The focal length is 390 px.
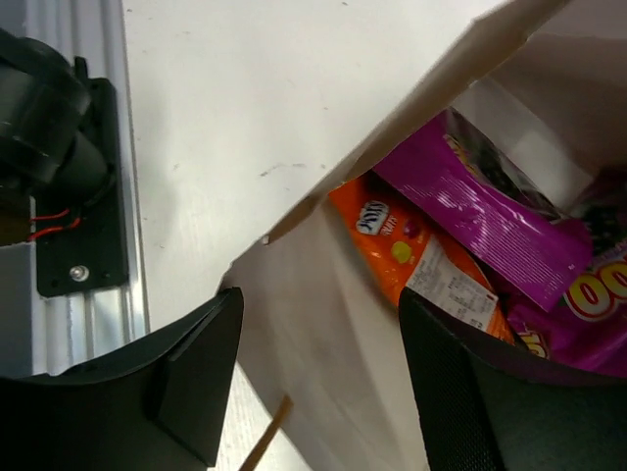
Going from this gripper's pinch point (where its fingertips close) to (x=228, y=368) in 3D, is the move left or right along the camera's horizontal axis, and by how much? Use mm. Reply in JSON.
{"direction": "left", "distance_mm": 30}

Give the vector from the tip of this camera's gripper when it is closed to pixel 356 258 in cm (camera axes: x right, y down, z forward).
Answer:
(3.0, -0.4, 17.5)

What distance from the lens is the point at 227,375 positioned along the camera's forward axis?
0.422ft

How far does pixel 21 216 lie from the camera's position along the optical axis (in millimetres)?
327

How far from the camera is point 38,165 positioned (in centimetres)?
22.7

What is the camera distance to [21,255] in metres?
0.32

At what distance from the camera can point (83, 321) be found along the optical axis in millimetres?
311

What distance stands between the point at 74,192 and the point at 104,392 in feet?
0.99

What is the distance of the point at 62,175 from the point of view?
0.906 feet

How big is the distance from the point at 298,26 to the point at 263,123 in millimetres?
119

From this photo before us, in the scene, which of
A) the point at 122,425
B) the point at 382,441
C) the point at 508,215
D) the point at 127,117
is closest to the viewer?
the point at 122,425

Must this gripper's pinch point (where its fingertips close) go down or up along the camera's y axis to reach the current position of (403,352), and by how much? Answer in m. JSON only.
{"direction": "down", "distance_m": 0.074}

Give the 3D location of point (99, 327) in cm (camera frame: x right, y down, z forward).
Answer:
(-18.1, 7.0, 31.1)

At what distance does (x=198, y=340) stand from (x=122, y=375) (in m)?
0.03

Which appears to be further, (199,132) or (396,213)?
(199,132)

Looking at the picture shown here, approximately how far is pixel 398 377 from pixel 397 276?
0.414 feet

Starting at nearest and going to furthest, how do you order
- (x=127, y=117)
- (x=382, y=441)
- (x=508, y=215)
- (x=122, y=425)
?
(x=122, y=425) < (x=508, y=215) < (x=382, y=441) < (x=127, y=117)

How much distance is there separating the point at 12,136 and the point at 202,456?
0.21 meters

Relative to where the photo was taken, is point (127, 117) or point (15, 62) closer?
point (15, 62)

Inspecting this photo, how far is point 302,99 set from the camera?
37.9 cm

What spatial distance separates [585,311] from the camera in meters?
0.20

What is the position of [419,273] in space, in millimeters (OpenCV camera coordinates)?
(58, 19, 226)

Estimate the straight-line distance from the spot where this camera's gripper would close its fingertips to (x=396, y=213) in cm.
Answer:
10.1

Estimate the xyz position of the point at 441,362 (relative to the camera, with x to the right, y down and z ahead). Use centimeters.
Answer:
(3.0, 3.0, 9.7)

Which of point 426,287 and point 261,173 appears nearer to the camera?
point 426,287

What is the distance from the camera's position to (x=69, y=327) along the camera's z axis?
31.0cm

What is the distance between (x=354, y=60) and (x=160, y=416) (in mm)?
392
